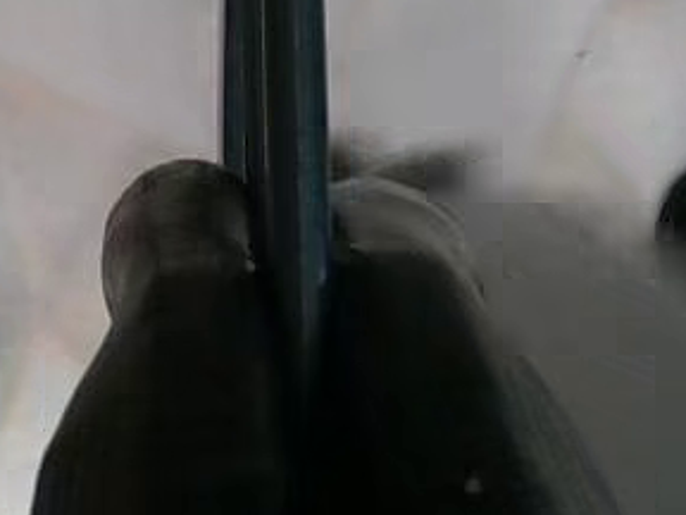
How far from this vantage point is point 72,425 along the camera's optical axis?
67 mm

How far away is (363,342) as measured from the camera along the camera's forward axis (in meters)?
0.070

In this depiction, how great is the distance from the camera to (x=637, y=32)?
632mm

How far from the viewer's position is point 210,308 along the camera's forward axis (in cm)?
7.1

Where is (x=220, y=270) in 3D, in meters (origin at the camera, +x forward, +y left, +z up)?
(0.076, 0.010, -0.001)

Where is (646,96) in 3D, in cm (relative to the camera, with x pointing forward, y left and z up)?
(64.1, -19.2, 10.3)

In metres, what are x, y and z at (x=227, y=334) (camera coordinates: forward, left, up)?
(0.069, 0.008, -0.006)

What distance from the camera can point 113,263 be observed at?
0.087m

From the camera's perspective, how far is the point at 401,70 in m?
0.619

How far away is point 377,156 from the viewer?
2.063ft

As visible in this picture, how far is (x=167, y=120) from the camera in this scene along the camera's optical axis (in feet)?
1.996

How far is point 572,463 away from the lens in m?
0.068
